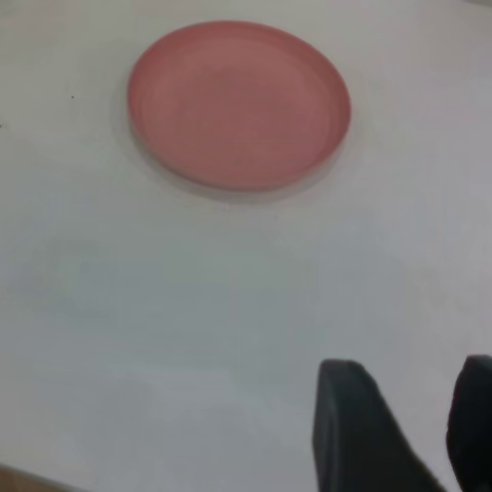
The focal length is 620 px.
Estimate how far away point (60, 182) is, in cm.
53.8
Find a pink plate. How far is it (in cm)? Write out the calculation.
Position in the image: (240, 107)
Endpoints: (129, 106), (350, 106)
Apparent size = 350 - 129 = 221 px
Real size: about 20.3 cm
Depth = focal length * real size / apparent size = 620 * 20.3 / 221 = 57.0 cm
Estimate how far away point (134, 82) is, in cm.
58.5
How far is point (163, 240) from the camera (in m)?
0.511
